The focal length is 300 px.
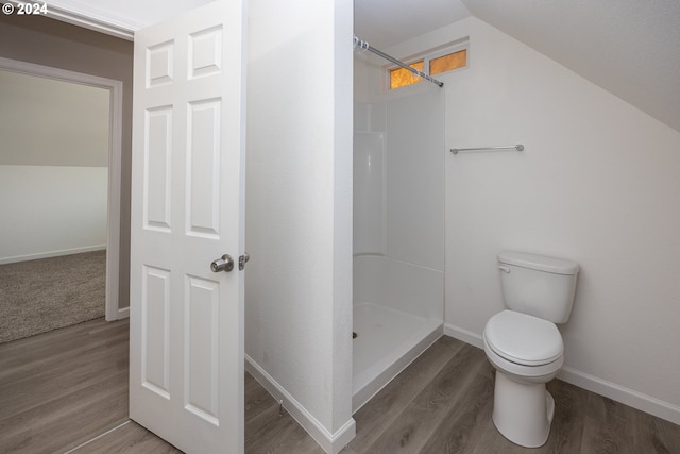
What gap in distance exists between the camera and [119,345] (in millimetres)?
2209

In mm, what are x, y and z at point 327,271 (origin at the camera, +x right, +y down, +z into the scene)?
(-54, 198, 1325)

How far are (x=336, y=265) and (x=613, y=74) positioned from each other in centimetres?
152

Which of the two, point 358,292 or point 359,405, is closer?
point 359,405

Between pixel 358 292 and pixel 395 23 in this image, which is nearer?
pixel 395 23

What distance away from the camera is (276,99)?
5.18ft

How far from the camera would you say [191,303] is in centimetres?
126

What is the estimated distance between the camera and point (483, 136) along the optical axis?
2057mm

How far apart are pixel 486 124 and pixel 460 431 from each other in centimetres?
183

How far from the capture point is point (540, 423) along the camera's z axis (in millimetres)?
1376

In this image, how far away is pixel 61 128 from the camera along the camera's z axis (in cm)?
381

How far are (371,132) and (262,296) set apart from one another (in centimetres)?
177

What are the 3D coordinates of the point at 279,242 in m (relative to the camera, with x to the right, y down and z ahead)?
(-0.32, 0.09, 1.61)

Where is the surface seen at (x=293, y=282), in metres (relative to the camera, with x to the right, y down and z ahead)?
(-0.24, 0.28, 1.53)

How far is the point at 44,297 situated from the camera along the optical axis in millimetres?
2990

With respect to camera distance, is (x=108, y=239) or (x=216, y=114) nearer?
(x=216, y=114)

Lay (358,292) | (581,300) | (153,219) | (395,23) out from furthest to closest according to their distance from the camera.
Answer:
1. (358,292)
2. (395,23)
3. (581,300)
4. (153,219)

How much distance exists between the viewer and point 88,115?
374 centimetres

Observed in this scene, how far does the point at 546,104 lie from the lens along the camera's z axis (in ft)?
5.82

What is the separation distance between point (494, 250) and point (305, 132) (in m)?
1.51

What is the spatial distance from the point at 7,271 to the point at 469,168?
5420 millimetres

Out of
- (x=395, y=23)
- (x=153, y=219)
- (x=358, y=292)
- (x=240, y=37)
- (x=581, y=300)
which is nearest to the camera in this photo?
(x=240, y=37)

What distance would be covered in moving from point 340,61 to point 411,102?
4.50 ft
